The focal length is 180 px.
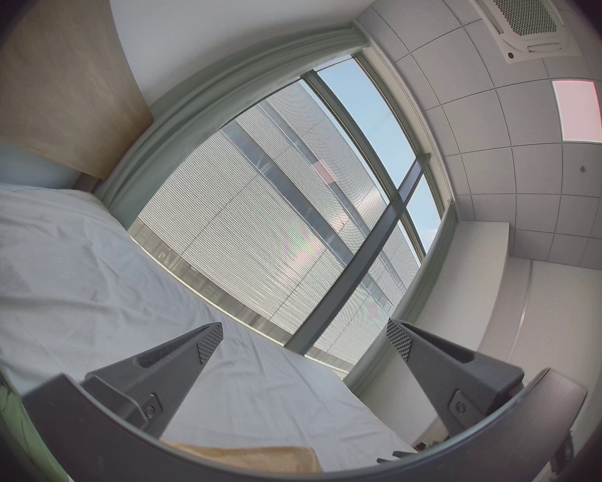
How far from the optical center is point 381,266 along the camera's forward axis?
153.1cm

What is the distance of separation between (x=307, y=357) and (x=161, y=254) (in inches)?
49.24

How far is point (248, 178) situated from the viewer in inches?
40.11

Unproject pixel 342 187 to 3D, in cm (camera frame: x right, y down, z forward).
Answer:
(33.2, -43.3, 135.8)

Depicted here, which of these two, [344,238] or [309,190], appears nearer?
[309,190]

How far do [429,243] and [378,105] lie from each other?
1793 mm

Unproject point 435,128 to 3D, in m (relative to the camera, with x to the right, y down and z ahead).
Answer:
(1.529, -1.270, 1.463)

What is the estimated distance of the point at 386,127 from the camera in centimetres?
159.8

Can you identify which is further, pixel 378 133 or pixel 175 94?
pixel 378 133

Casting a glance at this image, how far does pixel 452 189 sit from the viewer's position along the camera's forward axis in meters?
1.841

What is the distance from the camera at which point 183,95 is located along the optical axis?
0.632 meters

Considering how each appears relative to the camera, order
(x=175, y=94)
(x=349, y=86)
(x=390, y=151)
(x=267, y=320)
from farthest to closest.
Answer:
(x=390, y=151)
(x=349, y=86)
(x=267, y=320)
(x=175, y=94)

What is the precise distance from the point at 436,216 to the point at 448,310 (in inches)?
50.70

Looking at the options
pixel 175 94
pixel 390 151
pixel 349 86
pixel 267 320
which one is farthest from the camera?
pixel 390 151

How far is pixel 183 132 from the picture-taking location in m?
0.660

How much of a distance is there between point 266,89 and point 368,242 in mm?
1386

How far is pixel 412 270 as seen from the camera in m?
1.799

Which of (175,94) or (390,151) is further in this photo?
(390,151)

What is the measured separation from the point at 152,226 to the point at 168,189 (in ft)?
0.715

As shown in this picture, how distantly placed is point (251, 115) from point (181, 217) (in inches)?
30.76

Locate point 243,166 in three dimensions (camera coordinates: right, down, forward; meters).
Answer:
(-0.354, -0.457, 0.996)

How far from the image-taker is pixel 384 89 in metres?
1.473

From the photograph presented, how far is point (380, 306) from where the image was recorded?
1572mm
